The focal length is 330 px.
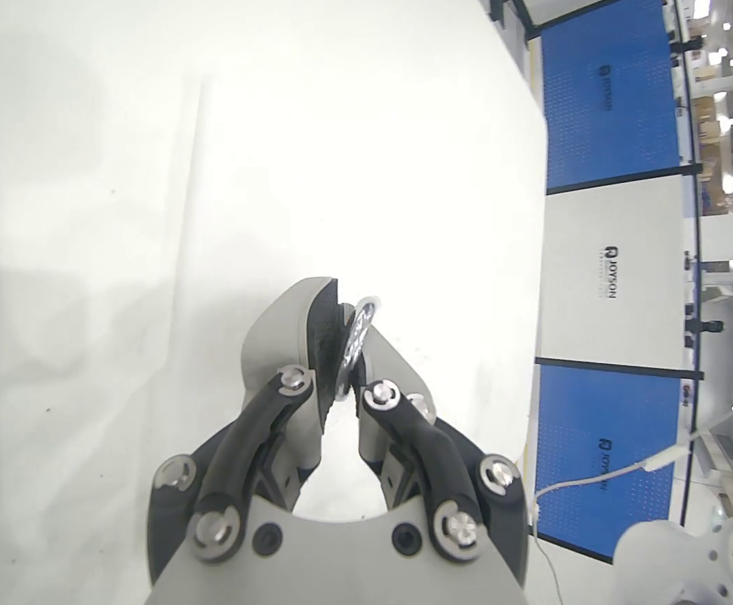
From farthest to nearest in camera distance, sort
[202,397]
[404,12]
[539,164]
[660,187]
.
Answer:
1. [660,187]
2. [539,164]
3. [404,12]
4. [202,397]

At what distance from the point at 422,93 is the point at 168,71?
198 mm

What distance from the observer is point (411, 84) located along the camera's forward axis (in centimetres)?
24.5

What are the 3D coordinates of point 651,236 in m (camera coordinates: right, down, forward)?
(2.021, -0.466, 2.375)

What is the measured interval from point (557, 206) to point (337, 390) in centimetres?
321.0

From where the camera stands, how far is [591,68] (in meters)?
2.606

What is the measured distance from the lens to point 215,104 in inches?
5.25

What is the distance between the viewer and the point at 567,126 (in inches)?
107.21

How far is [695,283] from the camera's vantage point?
2.222 meters

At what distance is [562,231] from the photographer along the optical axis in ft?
9.029

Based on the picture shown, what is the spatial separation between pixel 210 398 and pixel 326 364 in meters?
0.068

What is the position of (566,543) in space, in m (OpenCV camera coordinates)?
(1.619, 1.945, 2.598)

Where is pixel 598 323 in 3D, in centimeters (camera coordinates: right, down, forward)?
(176.9, 16.4, 257.1)

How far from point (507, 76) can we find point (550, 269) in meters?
2.754

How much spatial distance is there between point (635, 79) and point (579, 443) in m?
2.782

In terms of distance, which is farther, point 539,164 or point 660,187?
point 660,187

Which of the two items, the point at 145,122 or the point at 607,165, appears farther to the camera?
the point at 607,165

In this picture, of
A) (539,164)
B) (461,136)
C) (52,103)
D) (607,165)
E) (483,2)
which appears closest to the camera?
(52,103)

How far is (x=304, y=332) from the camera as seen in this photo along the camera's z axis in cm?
9.3

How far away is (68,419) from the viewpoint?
99mm

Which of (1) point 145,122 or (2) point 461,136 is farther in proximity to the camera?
(2) point 461,136

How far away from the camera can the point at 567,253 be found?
8.951ft

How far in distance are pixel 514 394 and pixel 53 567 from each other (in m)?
0.538
